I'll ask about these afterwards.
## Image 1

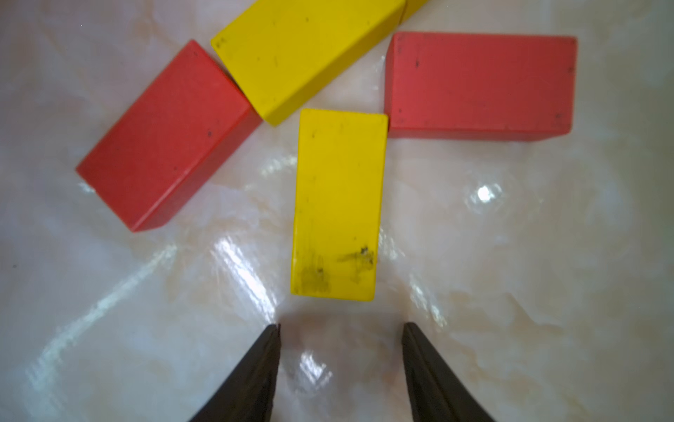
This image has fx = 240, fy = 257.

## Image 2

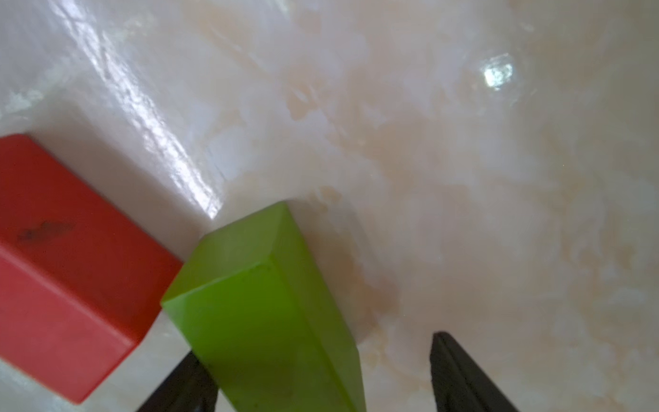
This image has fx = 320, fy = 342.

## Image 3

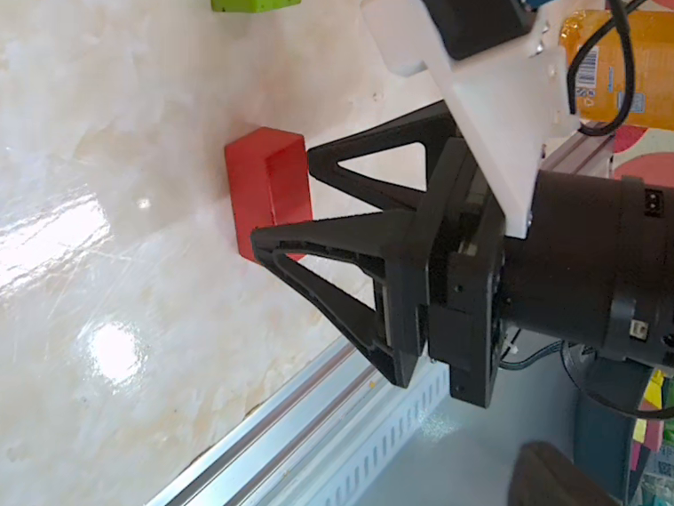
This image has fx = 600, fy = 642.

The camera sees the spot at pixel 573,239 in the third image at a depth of 23.3 cm.
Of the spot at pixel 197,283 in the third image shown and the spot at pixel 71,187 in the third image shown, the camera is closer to the spot at pixel 71,187 in the third image shown.
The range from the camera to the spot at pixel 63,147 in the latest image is 21.0 cm.
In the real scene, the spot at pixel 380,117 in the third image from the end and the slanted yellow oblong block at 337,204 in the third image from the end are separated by 3.2 cm, point to point.
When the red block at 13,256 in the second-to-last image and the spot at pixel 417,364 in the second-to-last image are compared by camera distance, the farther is the spot at pixel 417,364 in the second-to-last image.
